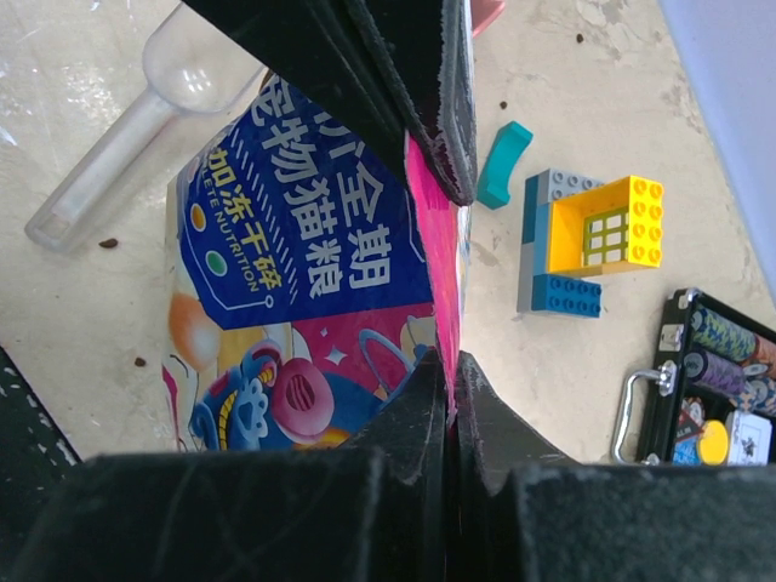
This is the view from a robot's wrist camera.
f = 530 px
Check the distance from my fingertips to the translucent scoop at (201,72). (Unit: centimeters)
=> That's about 33.1 cm.
